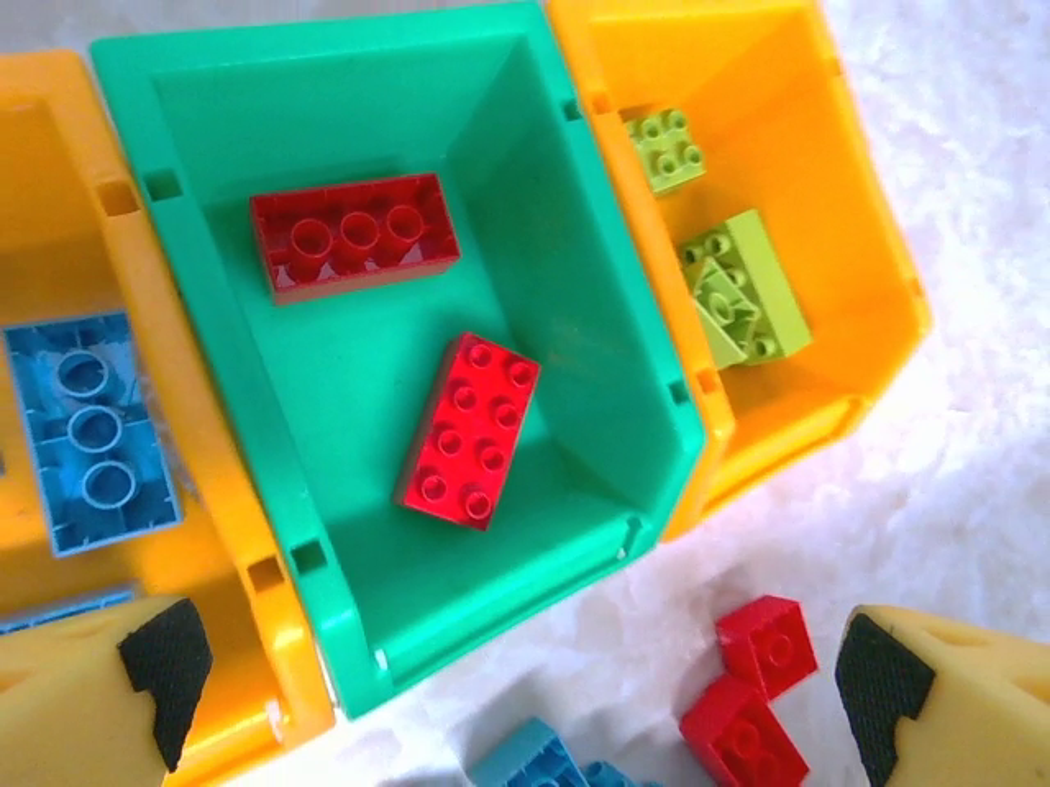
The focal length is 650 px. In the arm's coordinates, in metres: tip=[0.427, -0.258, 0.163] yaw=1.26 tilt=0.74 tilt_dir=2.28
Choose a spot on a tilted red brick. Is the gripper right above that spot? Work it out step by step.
Tilted red brick: pixel (468, 430)
Spot straight below the gripper: (340, 558)
Offset right in the image ≈ 0.037 m
Offset up in the image ≈ 0.044 m
Image right, in the arm's axes = (cos(yaw), sin(yaw)) = (cos(1.26), sin(1.26)) = (0.306, 0.952)
Image up, in the arm's axes = (-sin(yaw), cos(yaw)) = (-0.952, 0.306)
Move = offset right * image right + offset up * image up = 0.037 * (0.306, 0.952) + 0.044 * (-0.952, 0.306) = (-0.031, 0.049) m
Target = tip + move = (0.427, -0.258) + (-0.031, 0.049) = (0.396, -0.209) m
Distance to move = sqrt((-0.031)^2 + 0.049^2) = 0.058 m
Lined up (within 0.02 m)? 0.058 >= 0.02, so no
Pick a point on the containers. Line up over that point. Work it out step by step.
Containers: pixel (197, 312)
Spot straight below the gripper: (340, 558)
Offset right in the image ≈ -0.048 m
Offset up in the image ≈ 0.060 m
Image right, in the arm's axes = (cos(yaw), sin(yaw)) = (cos(1.26), sin(1.26)) = (0.306, 0.952)
Image up, in the arm's axes = (-sin(yaw), cos(yaw)) = (-0.952, 0.306)
Move = offset right * image right + offset up * image up = -0.048 * (0.306, 0.952) + 0.060 * (-0.952, 0.306) = (-0.072, -0.027) m
Target = tip + move = (0.427, -0.258) + (-0.072, -0.027) = (0.355, -0.285) m
Distance to move = sqrt((-0.072)^2 + (-0.027)^2) = 0.077 m
Already lined up (within 0.02 m)? 0.077 >= 0.02, so no
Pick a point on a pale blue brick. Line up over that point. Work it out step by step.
Pale blue brick: pixel (91, 435)
Spot straight below the gripper: (340, 558)
Offset right in the image ≈ -0.074 m
Offset up in the image ≈ 0.037 m
Image right, in the arm's axes = (cos(yaw), sin(yaw)) = (cos(1.26), sin(1.26)) = (0.306, 0.952)
Image up, in the arm's axes = (-sin(yaw), cos(yaw)) = (-0.952, 0.306)
Move = offset right * image right + offset up * image up = -0.074 * (0.306, 0.952) + 0.037 * (-0.952, 0.306) = (-0.058, -0.059) m
Target = tip + move = (0.427, -0.258) + (-0.058, -0.059) = (0.369, -0.317) m
Distance to move = sqrt((-0.058)^2 + (-0.059)^2) = 0.083 m
Already lined up (within 0.02 m)? 0.083 >= 0.02, so no
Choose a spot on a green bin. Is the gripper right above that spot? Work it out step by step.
Green bin: pixel (542, 213)
Spot straight below the gripper: (340, 558)
Offset right in the image ≈ 0.049 m
Offset up in the image ≈ 0.111 m
Image right, in the arm's axes = (cos(yaw), sin(yaw)) = (cos(1.26), sin(1.26)) = (0.306, 0.952)
Image up, in the arm's axes = (-sin(yaw), cos(yaw)) = (-0.952, 0.306)
Move = offset right * image right + offset up * image up = 0.049 * (0.306, 0.952) + 0.111 * (-0.952, 0.306) = (-0.091, 0.081) m
Target = tip + move = (0.427, -0.258) + (-0.091, 0.081) = (0.336, -0.177) m
Distance to move = sqrt((-0.091)^2 + 0.081^2) = 0.122 m
Lined up (within 0.02 m)? 0.122 >= 0.02, so no
